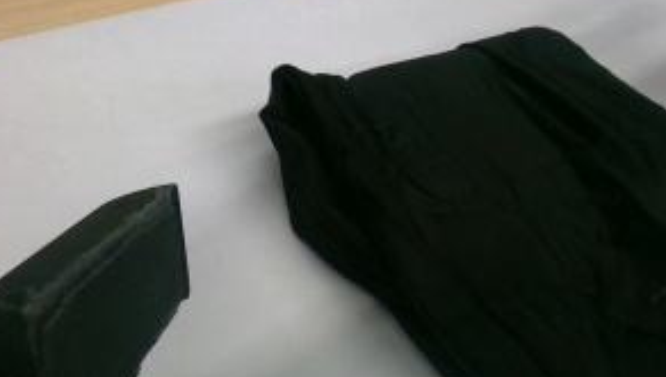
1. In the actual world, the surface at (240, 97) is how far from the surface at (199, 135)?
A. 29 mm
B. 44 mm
A.
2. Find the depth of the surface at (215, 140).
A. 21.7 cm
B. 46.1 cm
A.
